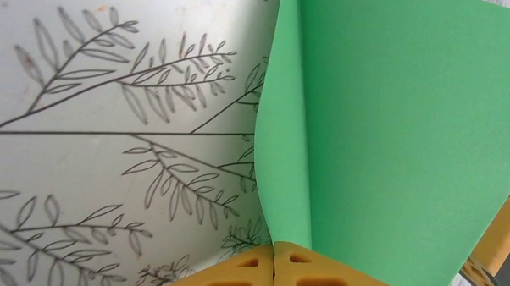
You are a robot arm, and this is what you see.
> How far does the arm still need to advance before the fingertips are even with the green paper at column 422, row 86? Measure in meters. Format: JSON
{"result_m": 0.027}
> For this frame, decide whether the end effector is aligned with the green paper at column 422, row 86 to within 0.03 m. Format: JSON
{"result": false}
